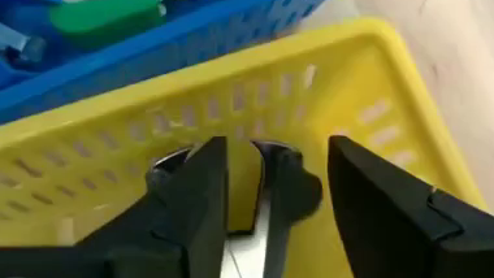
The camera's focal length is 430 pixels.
Q1. to reach the yellow basket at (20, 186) the gripper should move how much each direction in its frame
Report lengths in centimeters.
A1. Seen from the gripper's frame, the fingertips reach the yellow basket by moving 7cm left, 1cm down and 0cm back.

